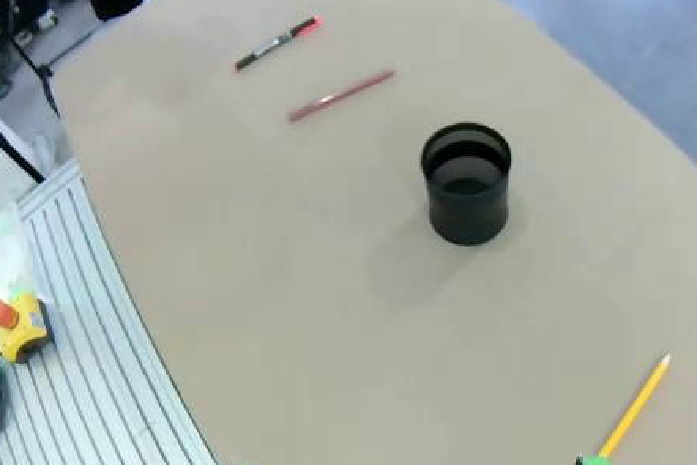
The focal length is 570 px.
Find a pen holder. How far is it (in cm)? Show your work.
Position in the image: (464, 158)
Edges: (465, 123), (465, 245)
Apparent span = 245 − 123 = 122 px
True span ≈ 12.0 cm
Depth = focal length × true span / apparent span = 570 × 12.0 / 122 = 56.1 cm
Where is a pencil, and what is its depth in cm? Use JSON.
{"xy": [625, 421], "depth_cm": 50.0}
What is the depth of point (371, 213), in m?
0.608
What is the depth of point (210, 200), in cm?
64.0
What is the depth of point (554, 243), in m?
0.573
